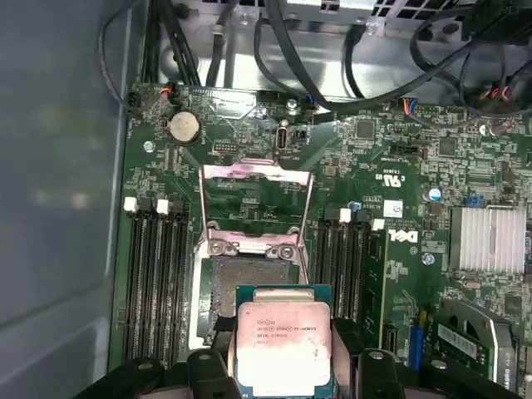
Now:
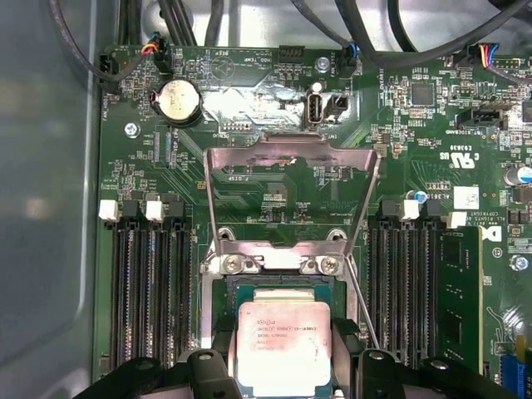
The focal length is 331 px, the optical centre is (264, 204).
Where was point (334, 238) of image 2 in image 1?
[292, 233]
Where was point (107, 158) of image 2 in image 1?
[130, 166]
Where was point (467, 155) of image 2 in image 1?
[396, 177]
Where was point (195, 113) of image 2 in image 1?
[195, 136]
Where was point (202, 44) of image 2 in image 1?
[204, 82]
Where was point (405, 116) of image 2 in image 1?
[351, 146]
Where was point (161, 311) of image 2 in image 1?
[163, 279]
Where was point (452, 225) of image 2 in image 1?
[374, 228]
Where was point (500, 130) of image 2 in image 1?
[422, 160]
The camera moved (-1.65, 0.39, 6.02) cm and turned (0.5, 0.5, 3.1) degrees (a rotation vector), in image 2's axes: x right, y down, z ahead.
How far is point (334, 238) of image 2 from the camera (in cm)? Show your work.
In image 1: (292, 233)
Lens distortion: small
Corrected for the turn = (292, 233) rotated by (-0.5, -0.5, -3.1) degrees = (291, 234)
Disparity in x = 291 - 334 = -43 px
Pixels from centre = 291 - 264 = 27 px
Depth = (focal length * move right - pixels from centre * move ahead) / disparity = (331 * (-1.65) - 27 * 6.02) / (-43) = (-546.15 - 162.54) / (-43) = -708.69 / (-43) = 16.5 cm
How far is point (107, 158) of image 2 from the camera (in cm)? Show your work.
In image 1: (130, 166)
Lens distortion: small
Corrected for the turn = (130, 166) rotated by (-0.5, -0.5, -3.1) degrees = (125, 176)
Disparity in x = 125 - 107 = 18 px
Pixels from centre = 125 - 264 = -139 px
Depth = (focal length * move right - pixels from centre * move ahead) / disparity = (331 * (-1.65) - (-139) * 6.02) / 18 = (-546.15 - (-836.78)) / 18 = 290.63 / 18 = 16.1 cm
